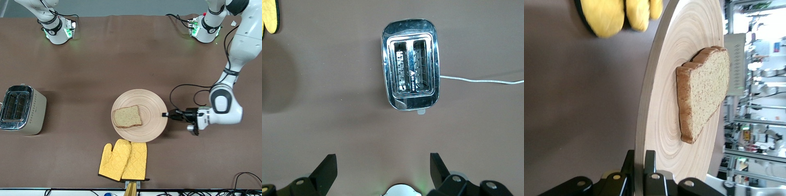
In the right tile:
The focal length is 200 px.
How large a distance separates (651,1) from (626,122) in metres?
0.251

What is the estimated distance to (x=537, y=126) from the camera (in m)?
0.224

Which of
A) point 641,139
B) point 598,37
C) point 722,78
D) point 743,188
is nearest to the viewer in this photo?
point 641,139

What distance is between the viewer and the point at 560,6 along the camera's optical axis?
241 millimetres

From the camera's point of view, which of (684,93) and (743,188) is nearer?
(684,93)

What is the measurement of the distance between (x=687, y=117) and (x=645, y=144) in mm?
128

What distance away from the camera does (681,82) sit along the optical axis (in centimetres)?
23.9

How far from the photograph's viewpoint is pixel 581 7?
264 millimetres

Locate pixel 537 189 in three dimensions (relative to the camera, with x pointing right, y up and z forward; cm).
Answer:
(-13.3, -10.4, 22.8)

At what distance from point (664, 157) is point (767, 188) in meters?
0.866

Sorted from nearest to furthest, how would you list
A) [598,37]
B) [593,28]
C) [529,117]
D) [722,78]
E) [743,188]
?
[529,117]
[593,28]
[598,37]
[722,78]
[743,188]

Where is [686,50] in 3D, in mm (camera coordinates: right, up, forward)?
(39, 58, 246)

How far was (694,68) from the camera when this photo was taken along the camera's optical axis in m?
0.240

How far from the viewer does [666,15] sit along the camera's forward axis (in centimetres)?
15.4

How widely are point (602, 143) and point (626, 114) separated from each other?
0.075 m

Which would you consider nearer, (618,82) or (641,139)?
(641,139)

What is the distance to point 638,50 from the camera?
1.334 ft

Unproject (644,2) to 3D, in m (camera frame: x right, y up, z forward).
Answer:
(-0.019, 0.173, 0.362)

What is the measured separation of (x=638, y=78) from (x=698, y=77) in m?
0.181

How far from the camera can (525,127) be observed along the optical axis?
0.697ft

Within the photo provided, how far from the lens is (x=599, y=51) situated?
0.305 metres

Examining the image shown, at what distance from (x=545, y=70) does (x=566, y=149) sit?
0.343 ft

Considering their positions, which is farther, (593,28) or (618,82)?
(618,82)
